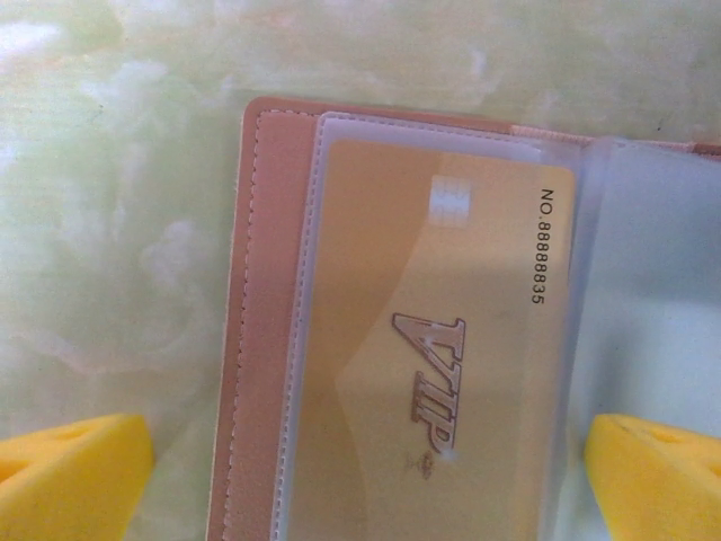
Q1. How far from the card holder at pixel [265, 337] is the point at [177, 107]? A rough figure will do.
A1. 6 centimetres.

Q2. Estimate the distance from the camera to the card holder at pixel [265, 337]. A rough figure will do.
A2. 10 centimetres.

Q3. From the point at [172, 216], how far is the point at [507, 80]? A rough figure will do.
A3. 8 centimetres.

Q4. how far apart the point at [27, 118] and the point at [532, 113]
A rough figure will do.
A4. 12 centimetres.

Q5. Distance of the point at [532, 113] from the lens? A rough figure will do.
A5. 11 centimetres.

